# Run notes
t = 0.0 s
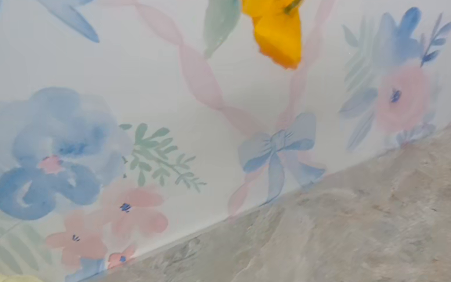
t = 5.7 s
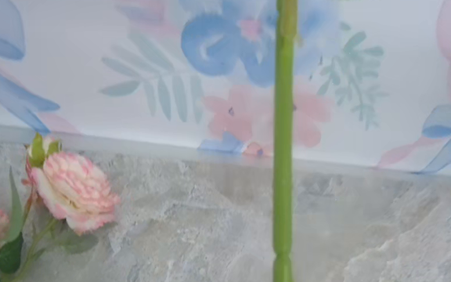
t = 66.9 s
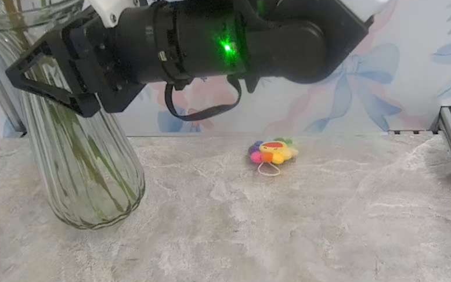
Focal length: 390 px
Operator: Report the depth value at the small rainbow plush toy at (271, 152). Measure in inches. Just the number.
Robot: 21.2
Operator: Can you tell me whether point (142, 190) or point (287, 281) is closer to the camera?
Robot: point (287, 281)
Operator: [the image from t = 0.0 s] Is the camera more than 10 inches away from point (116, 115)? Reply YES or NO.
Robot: YES.
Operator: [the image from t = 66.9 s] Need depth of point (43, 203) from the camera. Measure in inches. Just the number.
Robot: 21.9
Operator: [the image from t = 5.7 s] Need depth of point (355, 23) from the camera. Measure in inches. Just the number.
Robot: 14.7
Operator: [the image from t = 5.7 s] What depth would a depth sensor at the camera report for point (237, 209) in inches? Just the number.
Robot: 16.0
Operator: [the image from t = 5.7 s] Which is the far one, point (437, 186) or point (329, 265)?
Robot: point (437, 186)
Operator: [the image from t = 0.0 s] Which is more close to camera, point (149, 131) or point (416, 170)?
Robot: point (149, 131)
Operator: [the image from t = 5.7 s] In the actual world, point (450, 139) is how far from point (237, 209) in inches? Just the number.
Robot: 11.5
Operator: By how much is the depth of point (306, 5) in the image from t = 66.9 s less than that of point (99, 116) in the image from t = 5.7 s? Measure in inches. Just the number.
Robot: 7.3
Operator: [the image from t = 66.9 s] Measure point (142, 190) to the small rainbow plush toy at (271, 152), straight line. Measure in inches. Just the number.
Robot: 7.0
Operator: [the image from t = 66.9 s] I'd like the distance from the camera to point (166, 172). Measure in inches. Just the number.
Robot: 22.4
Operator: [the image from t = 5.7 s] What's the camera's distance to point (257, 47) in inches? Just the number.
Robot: 15.4
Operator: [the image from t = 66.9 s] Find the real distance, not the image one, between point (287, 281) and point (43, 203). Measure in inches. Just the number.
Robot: 13.8
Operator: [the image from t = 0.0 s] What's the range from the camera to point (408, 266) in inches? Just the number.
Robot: 16.8
